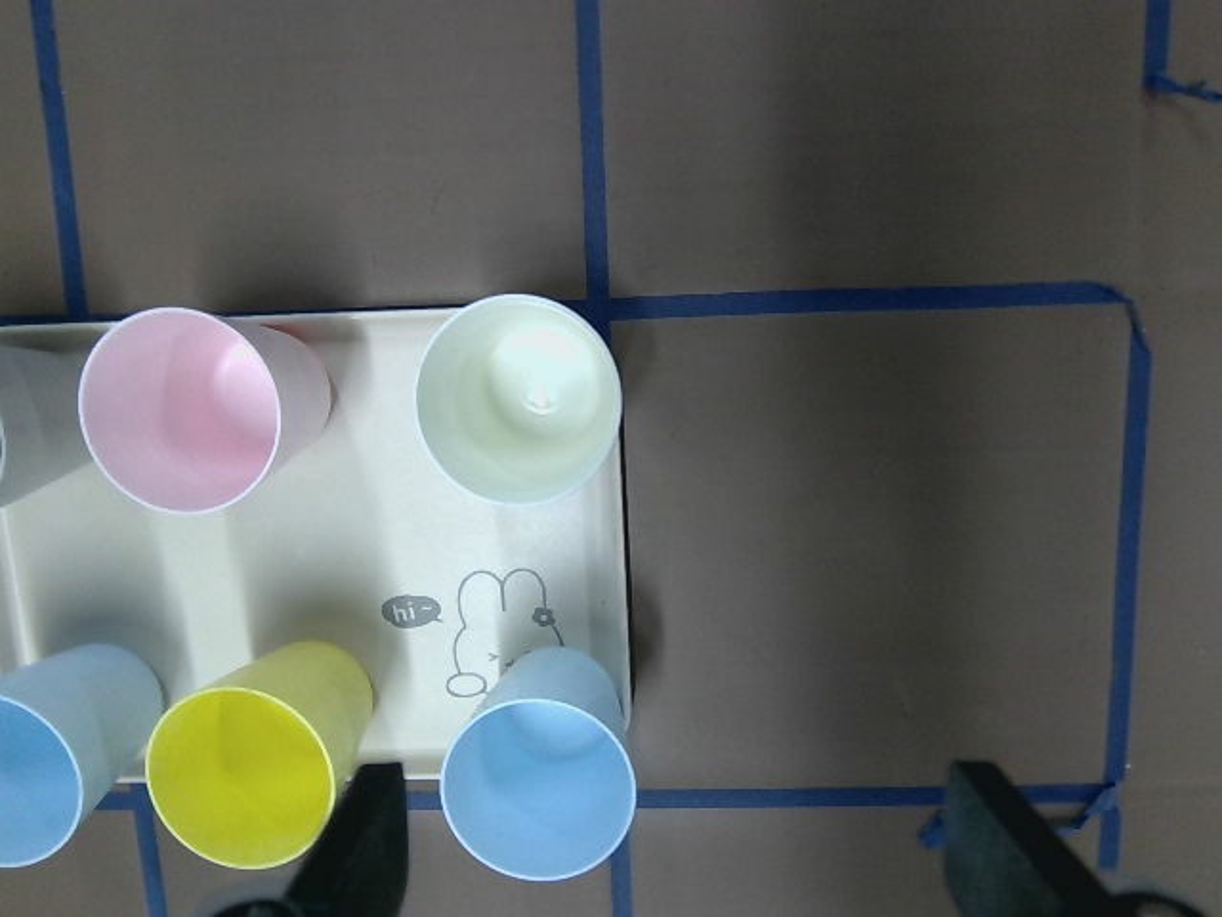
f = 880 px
the white cup at pixel <520, 402> breadth - 8.4 centimeters
the light blue IKEA cup at pixel <83, 707> distance to camera - 37.7 centimeters
direct distance the light blue IKEA cup at pixel <83, 707>–the white cup at pixel <520, 402> - 22.9 centimeters
the white cup at pixel <520, 402> camera depth - 40.1 centimeters
